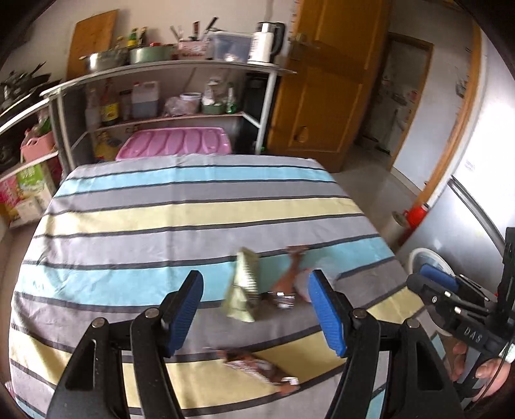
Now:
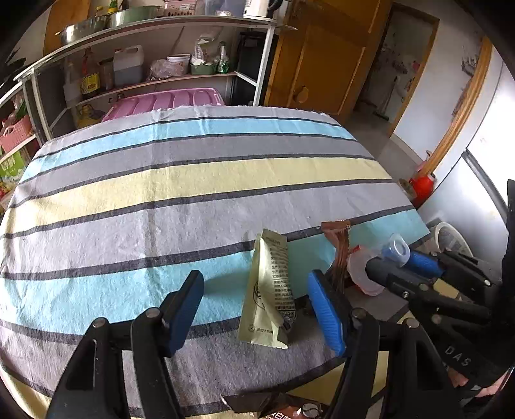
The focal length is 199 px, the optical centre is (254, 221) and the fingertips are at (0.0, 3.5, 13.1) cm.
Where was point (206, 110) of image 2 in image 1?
[212, 159]
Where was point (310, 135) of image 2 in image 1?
[293, 180]
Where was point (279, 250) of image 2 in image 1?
[251, 262]
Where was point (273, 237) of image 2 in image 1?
[249, 253]
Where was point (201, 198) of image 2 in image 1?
[205, 227]
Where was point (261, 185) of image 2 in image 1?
[247, 219]
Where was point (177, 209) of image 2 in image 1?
[188, 233]
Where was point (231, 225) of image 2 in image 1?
[223, 245]
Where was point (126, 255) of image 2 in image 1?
[153, 258]
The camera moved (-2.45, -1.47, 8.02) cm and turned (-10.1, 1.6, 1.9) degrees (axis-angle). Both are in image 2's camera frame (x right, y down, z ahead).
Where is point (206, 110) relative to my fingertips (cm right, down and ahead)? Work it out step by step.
In image 1: (212, 159)
Lens distortion: too large to triangulate
Depth by eye: about 26.4 cm
Right of the camera: about -7.4 cm
Down from the camera: about -17.1 cm
From the fingertips = (right, down, depth) - fingertips = (-7.4, -17.1, 26.4) - (0.0, 3.5, 13.1) = (-7.4, -20.6, 13.3) cm
Is that point where the fingertips would close? no
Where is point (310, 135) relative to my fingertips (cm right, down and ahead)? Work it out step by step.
In image 1: (293, 180)
Lens distortion: too large to triangulate
Depth by eye: about 27.1 cm
Right of the camera: about 8.5 cm
Down from the camera: about -13.0 cm
From the fingertips = (right, down, depth) - fingertips = (8.5, -13.0, 27.1) - (0.0, 3.5, 13.1) = (8.5, -16.5, 14.0) cm
Is that point where the fingertips would close? no
